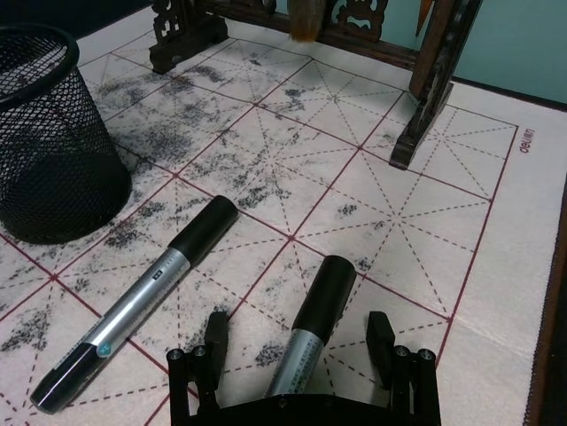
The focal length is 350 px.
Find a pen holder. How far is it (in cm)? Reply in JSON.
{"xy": [53, 133], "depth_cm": 17.5}
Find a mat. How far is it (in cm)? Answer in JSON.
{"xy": [399, 204], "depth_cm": 23.6}
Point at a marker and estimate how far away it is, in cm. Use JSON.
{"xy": [323, 287], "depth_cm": 17.9}
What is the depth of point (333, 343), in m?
0.178
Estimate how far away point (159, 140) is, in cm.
28.0
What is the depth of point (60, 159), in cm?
18.5
